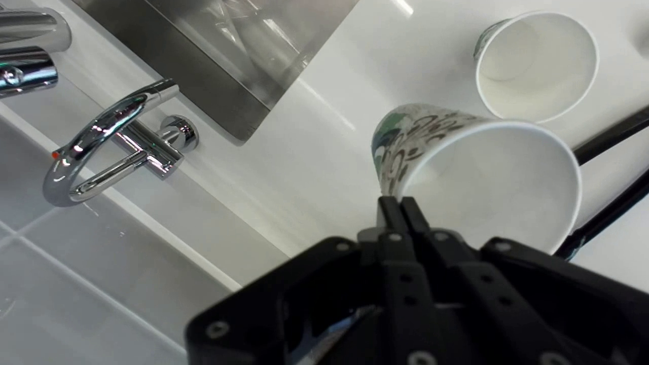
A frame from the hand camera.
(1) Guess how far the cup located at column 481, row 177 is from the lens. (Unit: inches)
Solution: 9.3
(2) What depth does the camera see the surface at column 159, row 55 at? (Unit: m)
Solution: 0.483
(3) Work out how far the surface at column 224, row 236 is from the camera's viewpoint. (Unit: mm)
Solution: 517
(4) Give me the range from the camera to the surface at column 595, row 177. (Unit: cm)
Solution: 43.1
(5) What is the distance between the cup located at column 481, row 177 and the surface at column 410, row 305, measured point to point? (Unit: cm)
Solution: 17.2
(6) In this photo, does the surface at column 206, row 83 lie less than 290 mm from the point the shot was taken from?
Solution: No.
